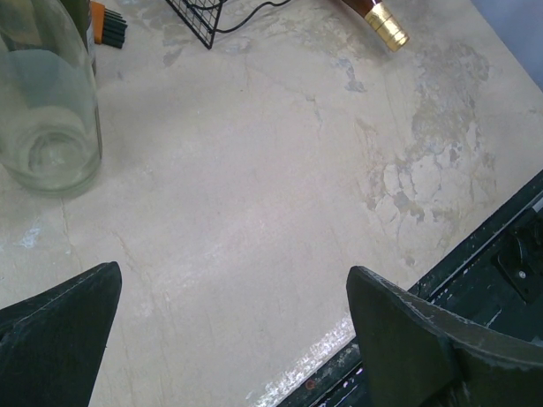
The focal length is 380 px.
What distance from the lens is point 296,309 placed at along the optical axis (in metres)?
0.390

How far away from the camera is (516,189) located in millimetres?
569

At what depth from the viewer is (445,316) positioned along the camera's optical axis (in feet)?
0.310

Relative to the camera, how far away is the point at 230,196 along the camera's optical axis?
40.5 centimetres

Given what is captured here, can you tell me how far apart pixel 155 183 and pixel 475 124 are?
1.572 feet

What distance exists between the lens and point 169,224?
372 mm

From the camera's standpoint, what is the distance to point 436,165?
52.8 cm

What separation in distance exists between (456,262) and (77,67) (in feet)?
1.513

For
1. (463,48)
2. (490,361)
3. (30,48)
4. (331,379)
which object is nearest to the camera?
(490,361)

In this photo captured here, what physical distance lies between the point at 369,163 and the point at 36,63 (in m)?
0.382

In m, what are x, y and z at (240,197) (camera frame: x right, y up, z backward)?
(-0.034, 0.007, -0.409)

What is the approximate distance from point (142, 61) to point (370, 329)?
0.401m

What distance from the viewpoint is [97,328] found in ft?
0.400

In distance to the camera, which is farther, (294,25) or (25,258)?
(294,25)

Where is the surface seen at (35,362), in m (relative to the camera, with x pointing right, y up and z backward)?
(-0.055, -0.037, -0.085)

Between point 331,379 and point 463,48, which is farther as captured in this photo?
point 463,48

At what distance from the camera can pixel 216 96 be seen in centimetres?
44.1

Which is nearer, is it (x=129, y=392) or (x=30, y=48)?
(x=30, y=48)

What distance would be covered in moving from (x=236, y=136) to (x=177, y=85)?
0.288 ft

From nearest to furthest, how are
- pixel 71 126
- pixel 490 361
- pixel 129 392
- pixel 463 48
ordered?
1. pixel 490 361
2. pixel 71 126
3. pixel 129 392
4. pixel 463 48

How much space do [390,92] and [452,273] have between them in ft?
0.844

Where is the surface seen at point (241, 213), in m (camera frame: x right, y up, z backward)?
(-0.032, -0.010, -0.404)

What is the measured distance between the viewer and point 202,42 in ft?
1.504
